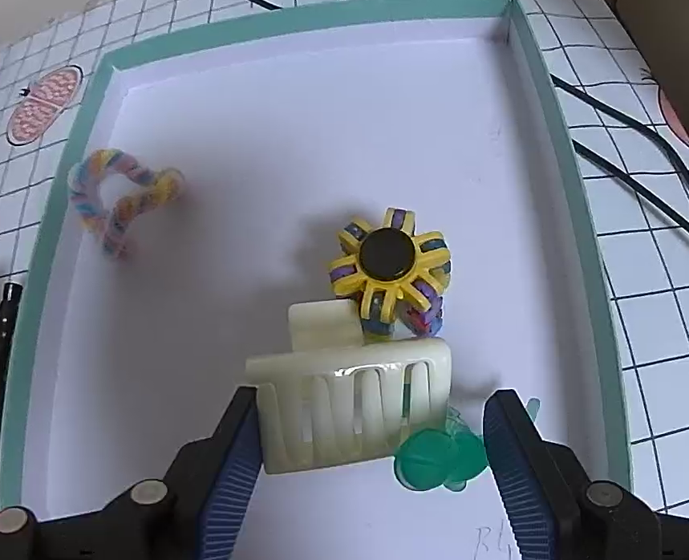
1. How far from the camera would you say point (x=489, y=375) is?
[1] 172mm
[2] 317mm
1
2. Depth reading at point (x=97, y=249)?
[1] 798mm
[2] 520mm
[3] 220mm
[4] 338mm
3
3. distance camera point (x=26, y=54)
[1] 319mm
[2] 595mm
1
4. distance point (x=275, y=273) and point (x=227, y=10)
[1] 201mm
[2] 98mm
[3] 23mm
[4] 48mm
1
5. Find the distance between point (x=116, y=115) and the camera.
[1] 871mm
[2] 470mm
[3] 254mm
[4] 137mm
3
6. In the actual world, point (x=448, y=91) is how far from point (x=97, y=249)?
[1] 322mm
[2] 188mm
2
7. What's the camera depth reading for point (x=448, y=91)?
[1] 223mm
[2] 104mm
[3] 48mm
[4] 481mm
1
